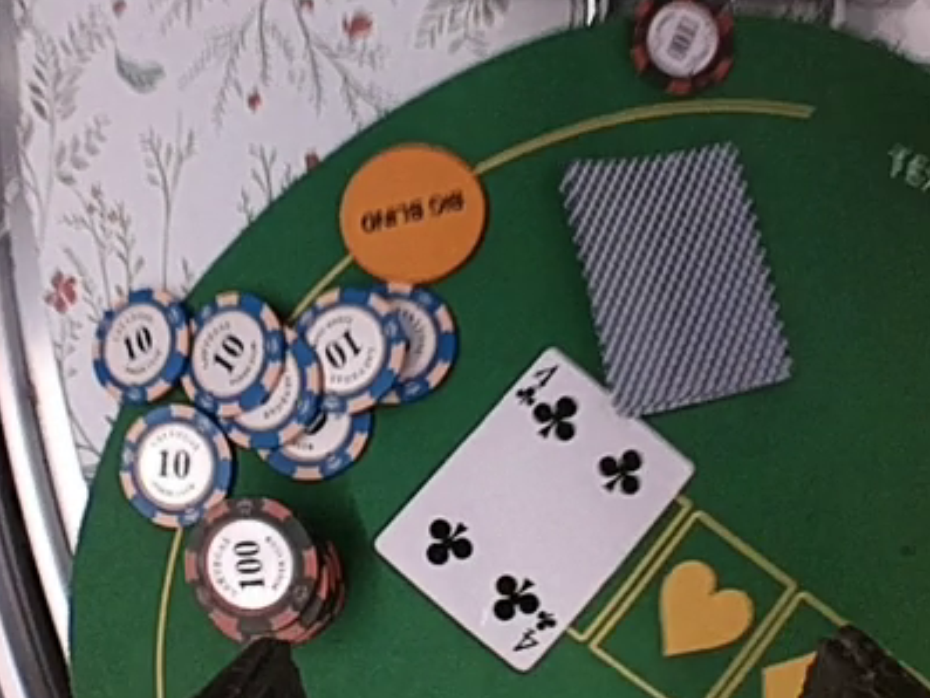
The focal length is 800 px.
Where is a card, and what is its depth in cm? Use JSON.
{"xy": [549, 495], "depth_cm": 23.9}
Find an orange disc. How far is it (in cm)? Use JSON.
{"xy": [413, 209], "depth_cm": 26.3}
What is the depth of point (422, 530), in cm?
23.3
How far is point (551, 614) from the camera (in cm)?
22.8
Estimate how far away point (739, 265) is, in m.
0.266
